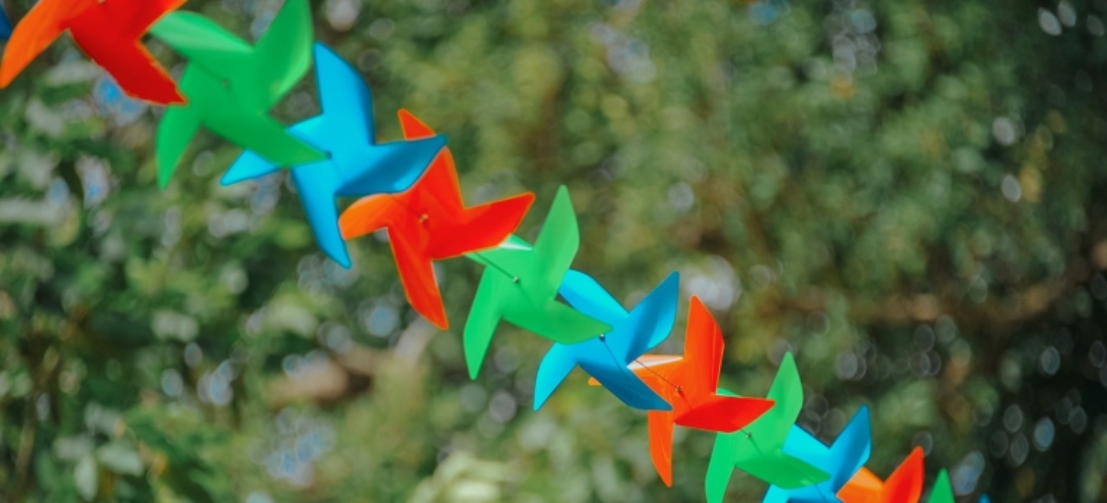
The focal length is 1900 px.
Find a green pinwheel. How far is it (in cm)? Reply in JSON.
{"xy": [529, 288], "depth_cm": 118.9}
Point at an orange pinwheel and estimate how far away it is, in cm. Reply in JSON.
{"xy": [433, 223], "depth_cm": 116.1}
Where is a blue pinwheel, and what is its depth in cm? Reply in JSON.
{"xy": [344, 154], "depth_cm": 110.0}
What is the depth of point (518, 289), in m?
1.191
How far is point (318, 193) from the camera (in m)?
1.097
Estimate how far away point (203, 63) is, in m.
1.049
